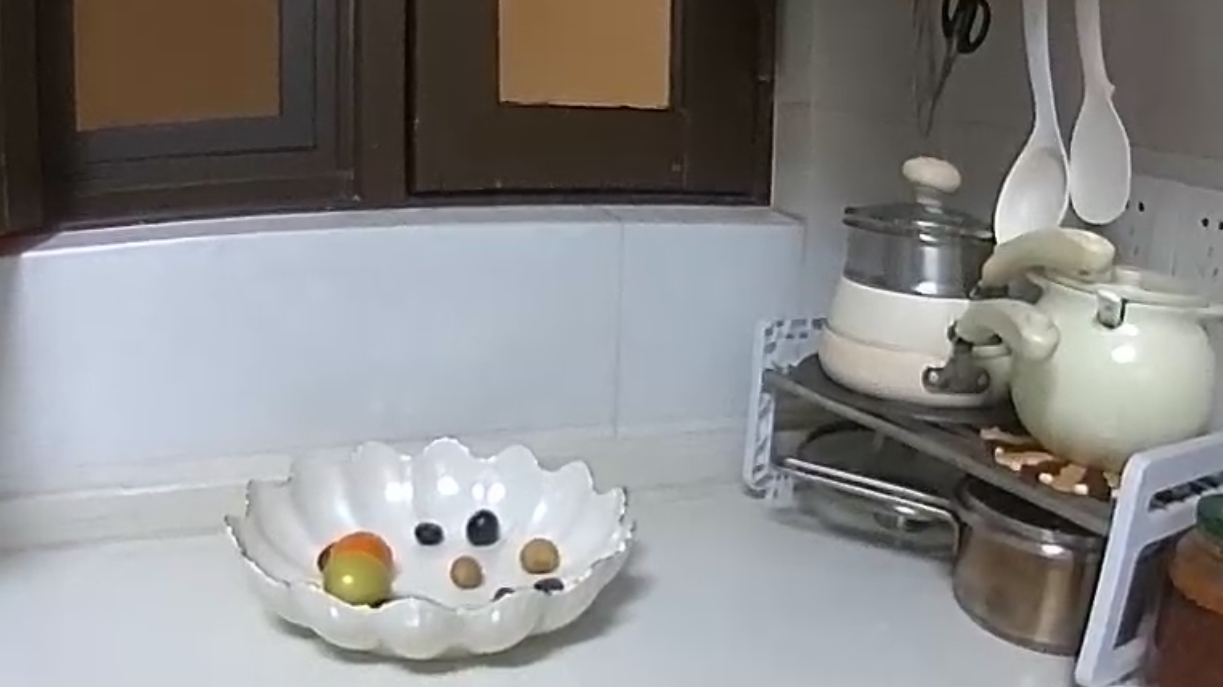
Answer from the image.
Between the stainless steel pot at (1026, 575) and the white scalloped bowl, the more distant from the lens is the white scalloped bowl.
